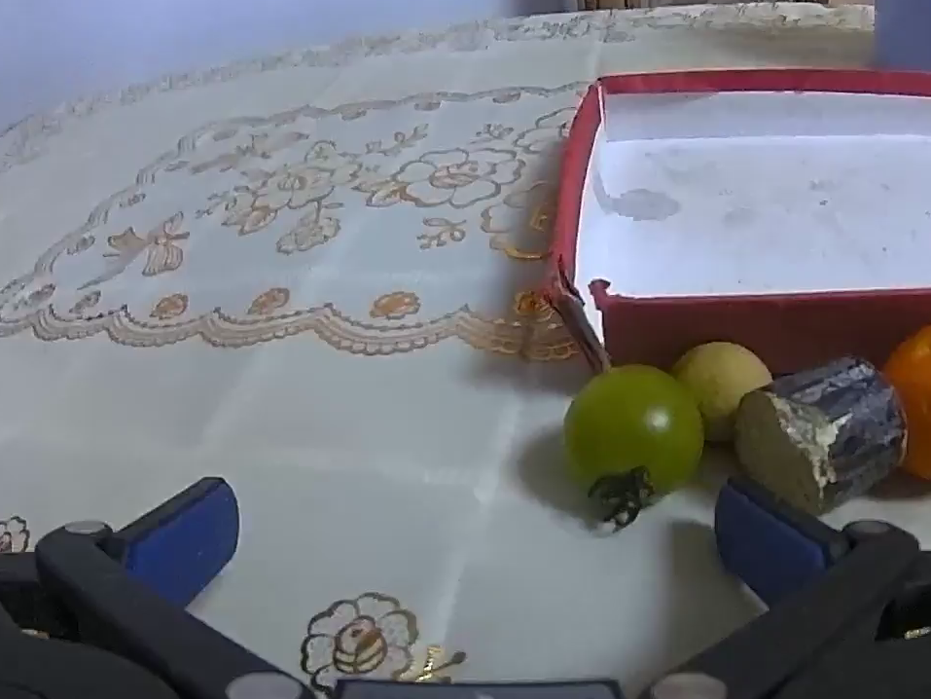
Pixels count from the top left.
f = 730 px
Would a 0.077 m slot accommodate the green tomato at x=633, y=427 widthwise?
Yes
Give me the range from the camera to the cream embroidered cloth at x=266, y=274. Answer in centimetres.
30.0 cm from the camera.
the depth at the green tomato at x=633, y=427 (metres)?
It's 0.156 m away.
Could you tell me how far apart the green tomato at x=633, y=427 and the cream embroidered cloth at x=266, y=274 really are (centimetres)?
Straight line: 19.4 cm.
